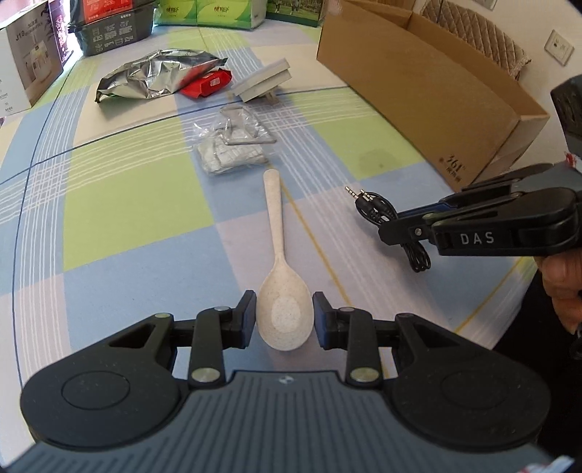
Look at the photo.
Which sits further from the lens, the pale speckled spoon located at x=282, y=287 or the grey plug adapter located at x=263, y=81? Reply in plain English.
The grey plug adapter is more distant.
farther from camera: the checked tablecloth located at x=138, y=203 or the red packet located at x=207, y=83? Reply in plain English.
The red packet is further away.
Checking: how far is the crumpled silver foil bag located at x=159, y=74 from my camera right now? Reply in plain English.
Depth: 27.8 centimetres.
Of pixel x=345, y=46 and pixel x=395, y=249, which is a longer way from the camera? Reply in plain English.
Probably pixel x=345, y=46.
